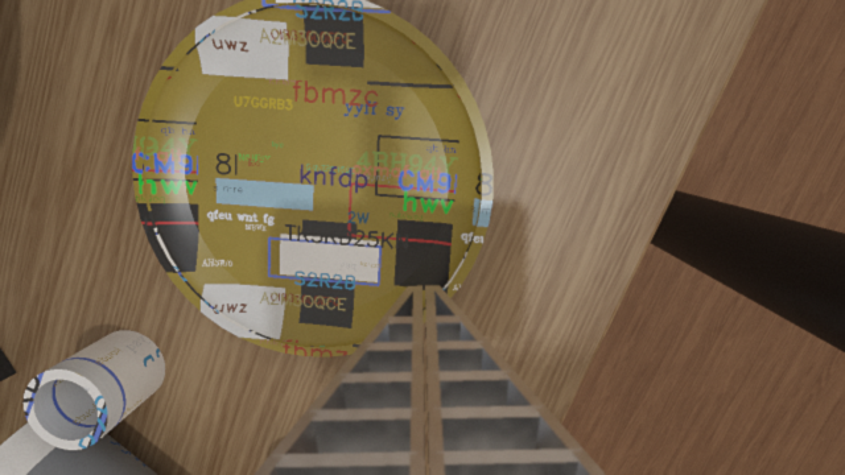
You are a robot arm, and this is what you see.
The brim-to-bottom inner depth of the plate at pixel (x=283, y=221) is 8 millimeters.
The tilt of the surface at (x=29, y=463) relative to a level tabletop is 48°.
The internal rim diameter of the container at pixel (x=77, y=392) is 26 millimeters.
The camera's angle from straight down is 12°.
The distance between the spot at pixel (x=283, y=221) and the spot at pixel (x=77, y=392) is 117 millimeters.
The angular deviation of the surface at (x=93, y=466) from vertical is 13°.
